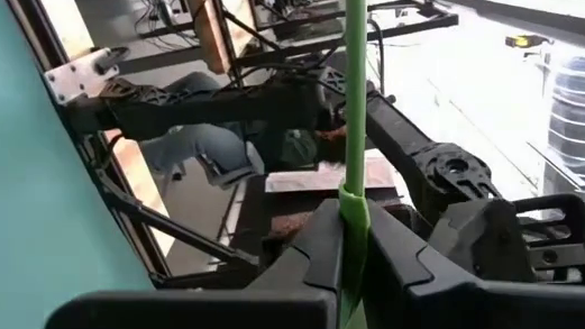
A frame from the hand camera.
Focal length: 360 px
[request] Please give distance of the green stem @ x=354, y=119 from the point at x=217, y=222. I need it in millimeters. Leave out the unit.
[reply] 3361
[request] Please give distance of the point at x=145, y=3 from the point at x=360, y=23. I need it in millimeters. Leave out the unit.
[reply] 2660
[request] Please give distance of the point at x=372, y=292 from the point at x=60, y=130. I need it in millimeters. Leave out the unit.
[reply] 622
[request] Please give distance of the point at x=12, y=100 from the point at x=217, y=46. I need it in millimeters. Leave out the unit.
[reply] 1061
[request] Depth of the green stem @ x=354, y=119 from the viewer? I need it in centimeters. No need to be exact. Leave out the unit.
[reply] 9
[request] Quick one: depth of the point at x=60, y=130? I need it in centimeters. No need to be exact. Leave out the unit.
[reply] 57
